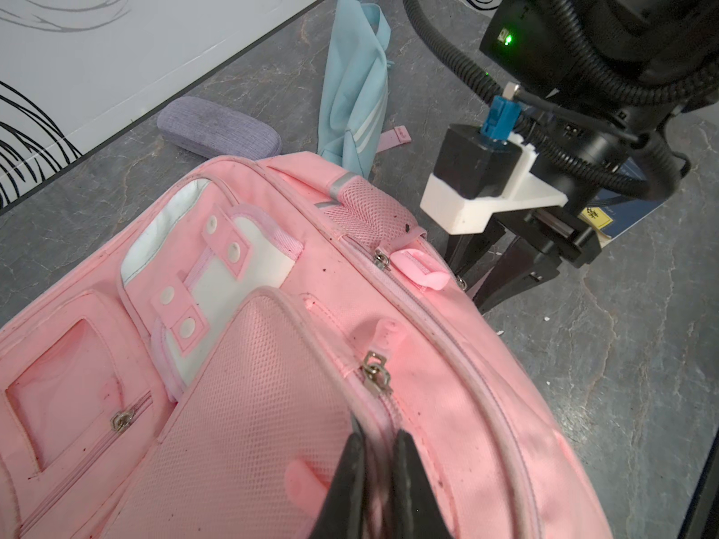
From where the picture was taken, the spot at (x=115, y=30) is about 409mm away.
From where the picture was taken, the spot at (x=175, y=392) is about 204mm away.
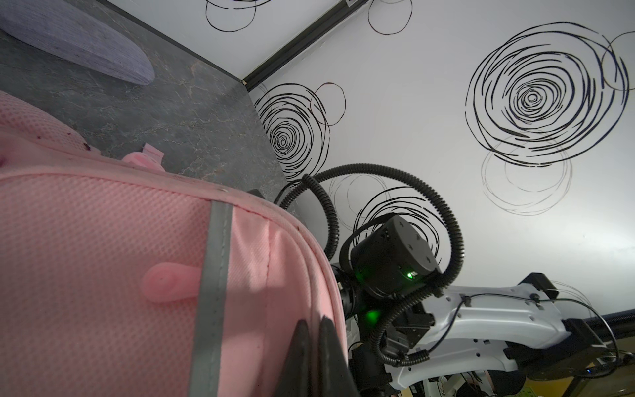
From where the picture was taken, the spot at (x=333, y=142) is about 718mm away.
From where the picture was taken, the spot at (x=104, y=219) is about 97mm away.
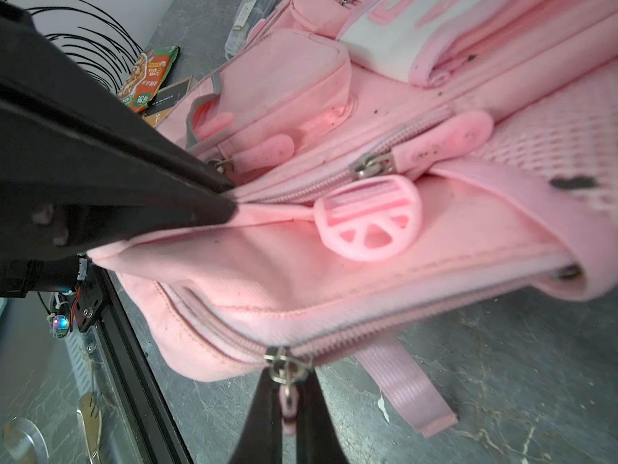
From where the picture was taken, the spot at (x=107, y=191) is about 72mm away.
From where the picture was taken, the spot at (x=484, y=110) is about 84mm away.
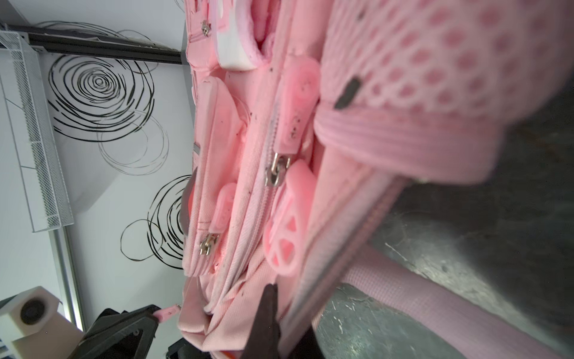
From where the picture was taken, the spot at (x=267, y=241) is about 98mm away.
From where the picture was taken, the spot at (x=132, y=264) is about 639mm away.
